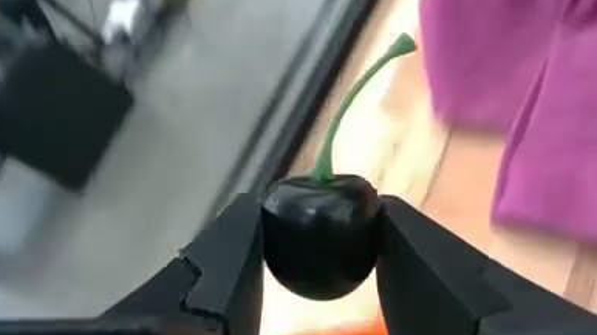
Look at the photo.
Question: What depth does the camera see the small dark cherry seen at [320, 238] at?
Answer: approx. 9.1 cm

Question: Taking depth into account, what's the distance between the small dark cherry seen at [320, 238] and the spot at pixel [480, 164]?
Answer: approx. 26.9 cm

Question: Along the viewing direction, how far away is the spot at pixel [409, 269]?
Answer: approx. 8.1 cm

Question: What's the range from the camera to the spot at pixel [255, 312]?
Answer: approx. 8.5 cm

